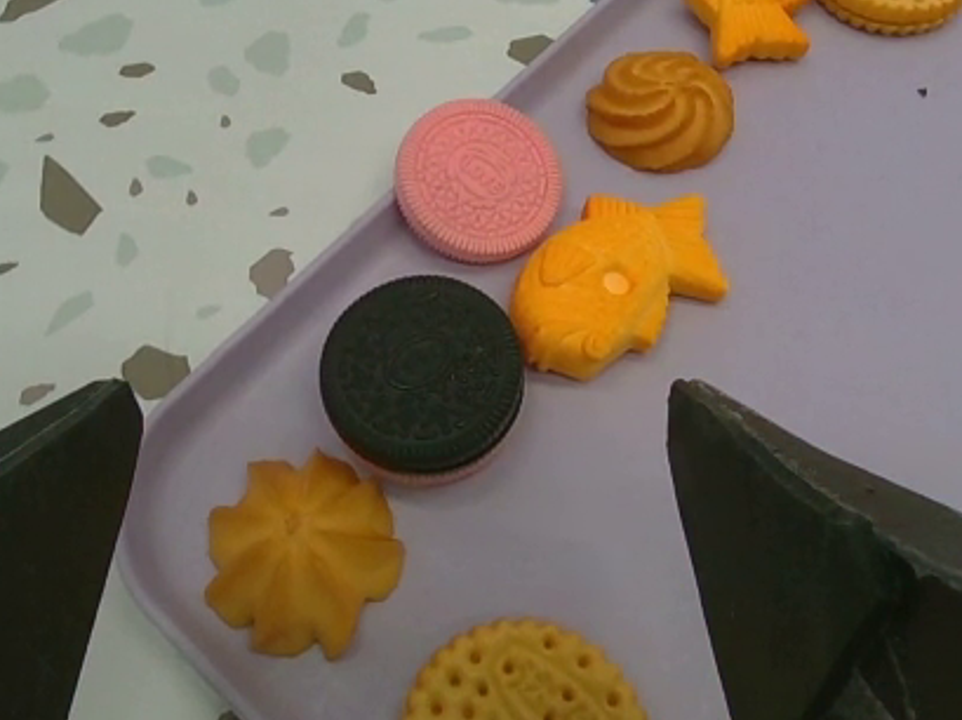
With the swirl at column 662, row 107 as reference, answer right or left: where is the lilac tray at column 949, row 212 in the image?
right

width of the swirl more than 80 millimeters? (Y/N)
N

